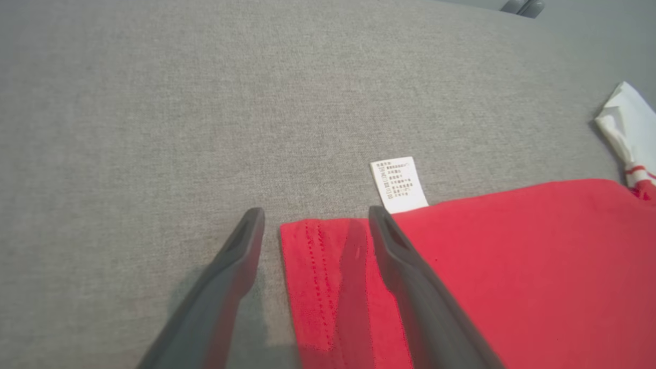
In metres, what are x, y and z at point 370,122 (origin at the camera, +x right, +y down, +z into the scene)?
(0.027, -0.040, 0.169)

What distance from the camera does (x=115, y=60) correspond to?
140 mm

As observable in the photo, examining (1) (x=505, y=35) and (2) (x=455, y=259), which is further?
(1) (x=505, y=35)

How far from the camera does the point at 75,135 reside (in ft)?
0.386

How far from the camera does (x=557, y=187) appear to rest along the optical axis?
0.177 metres

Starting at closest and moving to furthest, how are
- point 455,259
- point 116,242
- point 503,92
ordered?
point 116,242 < point 455,259 < point 503,92

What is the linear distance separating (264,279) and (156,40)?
0.153 meters

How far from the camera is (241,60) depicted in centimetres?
16.2

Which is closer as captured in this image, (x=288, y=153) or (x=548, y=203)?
(x=288, y=153)

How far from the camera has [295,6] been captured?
0.202 m

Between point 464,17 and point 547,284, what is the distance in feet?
0.810

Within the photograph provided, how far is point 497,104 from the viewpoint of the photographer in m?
0.213

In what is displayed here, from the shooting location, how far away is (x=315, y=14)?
0.666ft

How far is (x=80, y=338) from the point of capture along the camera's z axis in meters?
0.089

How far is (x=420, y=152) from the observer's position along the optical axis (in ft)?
0.554

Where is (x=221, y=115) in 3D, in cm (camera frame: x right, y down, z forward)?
(-5.8, -3.8, 14.2)

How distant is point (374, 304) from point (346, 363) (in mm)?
28

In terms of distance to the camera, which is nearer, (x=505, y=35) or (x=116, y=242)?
(x=116, y=242)

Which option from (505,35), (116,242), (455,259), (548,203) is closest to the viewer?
(116,242)

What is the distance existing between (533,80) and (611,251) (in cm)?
16.1

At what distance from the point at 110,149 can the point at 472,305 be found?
0.630 feet

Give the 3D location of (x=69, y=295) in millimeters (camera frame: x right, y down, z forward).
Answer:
(-101, 43, 94)

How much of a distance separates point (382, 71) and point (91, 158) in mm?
181
